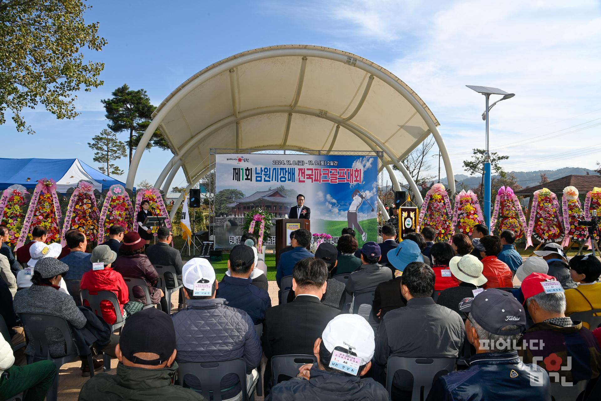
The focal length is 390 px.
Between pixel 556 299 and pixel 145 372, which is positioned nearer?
pixel 145 372

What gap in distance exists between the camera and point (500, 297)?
1929 millimetres

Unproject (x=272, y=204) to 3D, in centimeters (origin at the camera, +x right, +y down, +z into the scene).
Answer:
(-94, 12, 1330)

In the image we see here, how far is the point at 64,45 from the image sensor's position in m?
10.9

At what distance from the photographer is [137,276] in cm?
452

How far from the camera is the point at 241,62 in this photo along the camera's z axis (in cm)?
1124

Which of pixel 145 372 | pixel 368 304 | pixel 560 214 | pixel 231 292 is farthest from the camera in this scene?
pixel 560 214

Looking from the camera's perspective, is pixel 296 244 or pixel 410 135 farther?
pixel 410 135

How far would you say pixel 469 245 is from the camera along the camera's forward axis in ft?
15.0

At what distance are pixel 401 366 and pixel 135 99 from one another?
3247 centimetres

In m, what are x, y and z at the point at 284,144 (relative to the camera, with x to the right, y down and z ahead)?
(-0.81, -2.75, 19.25)

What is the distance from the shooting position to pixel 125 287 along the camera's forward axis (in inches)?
159

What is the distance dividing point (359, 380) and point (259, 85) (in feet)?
41.9

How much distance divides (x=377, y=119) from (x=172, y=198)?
13.8 metres

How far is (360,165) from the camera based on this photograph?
43.9 feet

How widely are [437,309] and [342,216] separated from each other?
10.9 metres

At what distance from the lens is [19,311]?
291 centimetres

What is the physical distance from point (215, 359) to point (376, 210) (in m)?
11.6

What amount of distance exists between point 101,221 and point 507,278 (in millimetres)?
8806

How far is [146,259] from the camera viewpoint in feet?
15.1

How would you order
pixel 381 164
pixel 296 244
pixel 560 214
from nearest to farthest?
pixel 296 244
pixel 560 214
pixel 381 164

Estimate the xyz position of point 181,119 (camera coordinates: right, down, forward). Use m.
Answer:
(-3.97, -2.69, 13.00)

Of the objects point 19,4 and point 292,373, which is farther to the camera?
point 19,4
